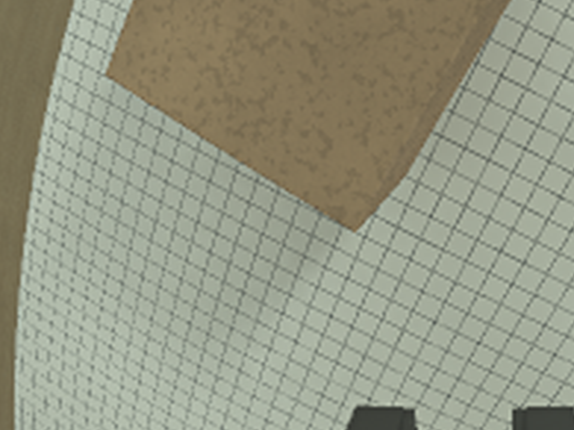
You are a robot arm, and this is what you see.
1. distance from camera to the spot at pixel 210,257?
~256 mm.
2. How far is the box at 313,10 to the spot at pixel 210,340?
~161 mm.
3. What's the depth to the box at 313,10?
~148 mm.
